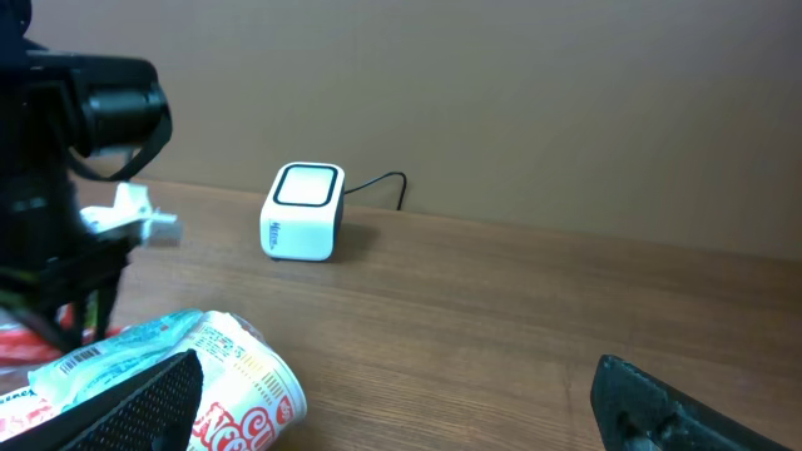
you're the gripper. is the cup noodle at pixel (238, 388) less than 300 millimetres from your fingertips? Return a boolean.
True

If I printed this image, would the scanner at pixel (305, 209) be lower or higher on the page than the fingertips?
Higher.

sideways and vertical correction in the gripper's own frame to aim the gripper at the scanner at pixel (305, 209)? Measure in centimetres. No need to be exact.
Left by 11 centimetres; down by 11 centimetres.

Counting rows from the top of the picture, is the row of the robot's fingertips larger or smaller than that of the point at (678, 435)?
Smaller.

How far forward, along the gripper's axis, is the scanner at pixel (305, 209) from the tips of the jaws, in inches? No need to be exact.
15 inches.

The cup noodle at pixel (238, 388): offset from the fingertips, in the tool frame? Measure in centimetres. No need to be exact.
Left by 9 centimetres; down by 11 centimetres; forward by 9 centimetres.

